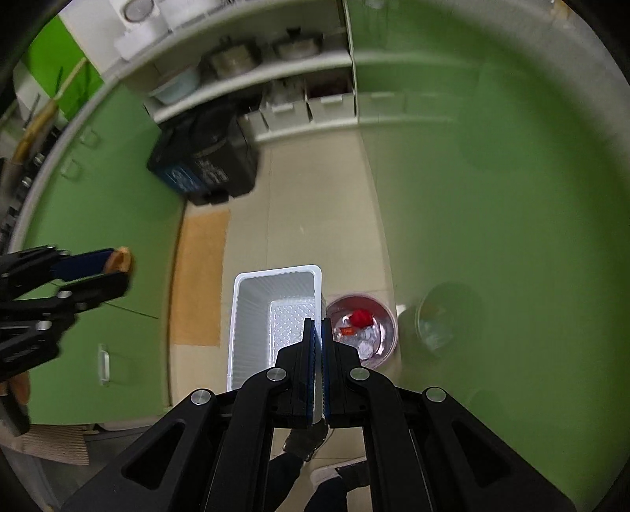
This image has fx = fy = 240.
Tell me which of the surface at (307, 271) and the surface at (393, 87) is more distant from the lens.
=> The surface at (393, 87) is the farther one.
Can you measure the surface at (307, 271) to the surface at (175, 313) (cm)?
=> Straight line: 102.7 cm.
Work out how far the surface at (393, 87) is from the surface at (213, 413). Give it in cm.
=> Around 48.9 cm, point to point.
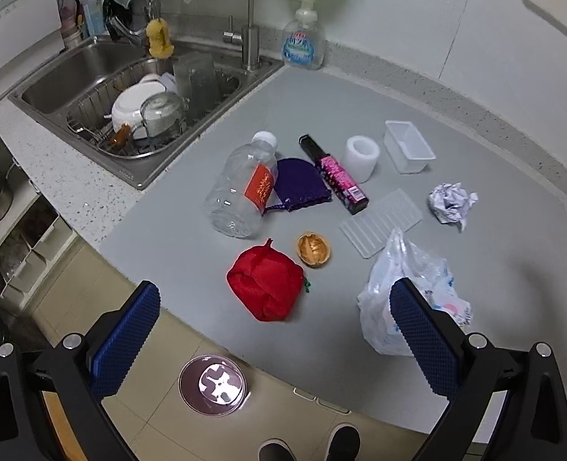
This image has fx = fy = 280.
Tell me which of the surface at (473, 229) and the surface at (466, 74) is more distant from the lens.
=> The surface at (466, 74) is the farther one.
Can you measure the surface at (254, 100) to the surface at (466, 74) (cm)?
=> Straight line: 41.1 cm.
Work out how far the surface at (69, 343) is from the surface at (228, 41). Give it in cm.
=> Around 55.9 cm, point to point.
